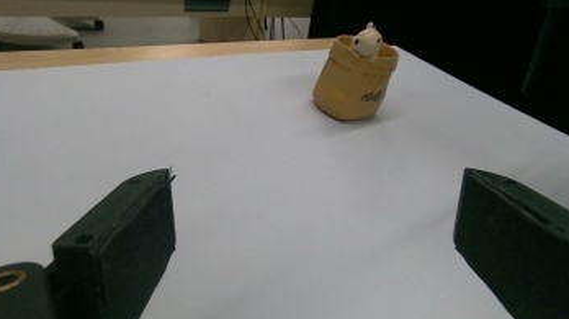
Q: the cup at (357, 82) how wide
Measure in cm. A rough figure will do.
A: 7
